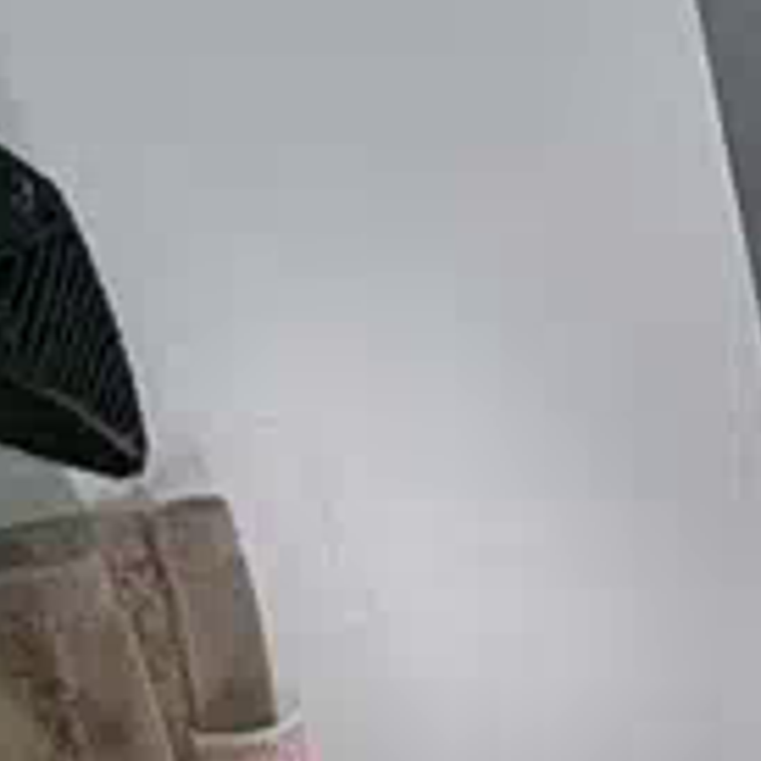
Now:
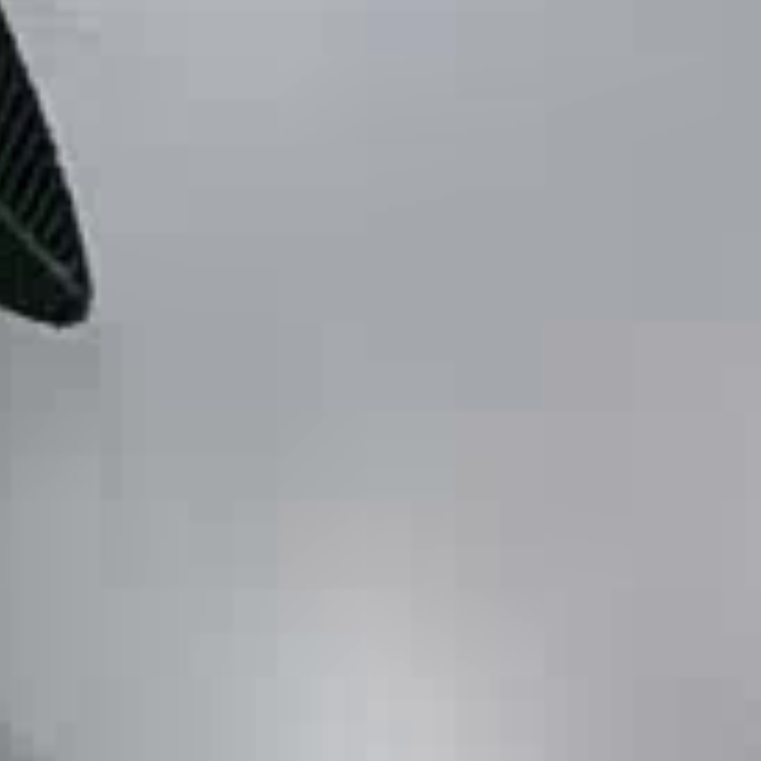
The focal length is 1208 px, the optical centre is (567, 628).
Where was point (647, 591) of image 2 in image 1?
out of view
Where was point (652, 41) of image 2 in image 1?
out of view
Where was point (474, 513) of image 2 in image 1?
out of view
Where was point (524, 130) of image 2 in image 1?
out of view
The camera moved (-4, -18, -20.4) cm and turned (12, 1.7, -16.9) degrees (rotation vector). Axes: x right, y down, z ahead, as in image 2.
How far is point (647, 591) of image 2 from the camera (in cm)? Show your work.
Same point in image 1: out of view, so can't triangulate
Depth by eye ≈ 42.6 cm
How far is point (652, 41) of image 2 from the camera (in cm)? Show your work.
Same point in image 1: out of view, so can't triangulate
Depth by eye ≈ 35.7 cm
